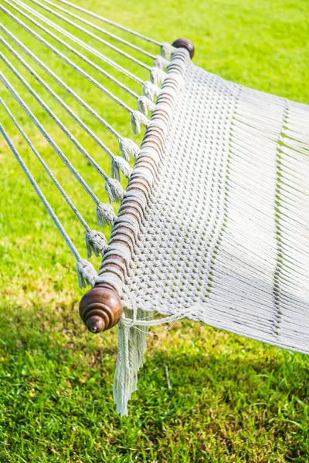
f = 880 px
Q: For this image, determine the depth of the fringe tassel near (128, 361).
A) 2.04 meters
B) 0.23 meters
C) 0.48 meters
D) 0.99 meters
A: A)
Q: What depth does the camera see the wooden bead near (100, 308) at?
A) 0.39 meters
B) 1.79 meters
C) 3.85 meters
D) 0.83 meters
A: B)
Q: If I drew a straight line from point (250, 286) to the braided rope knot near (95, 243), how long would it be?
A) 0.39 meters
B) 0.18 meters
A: A)
